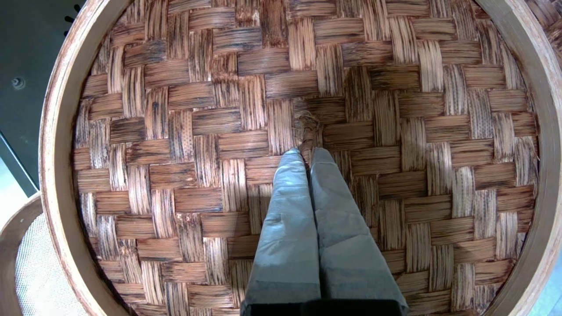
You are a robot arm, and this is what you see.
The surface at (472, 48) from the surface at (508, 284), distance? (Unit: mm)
Approximately 123 mm
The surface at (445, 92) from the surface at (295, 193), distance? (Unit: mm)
Approximately 94 mm
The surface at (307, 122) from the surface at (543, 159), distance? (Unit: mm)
Approximately 121 mm
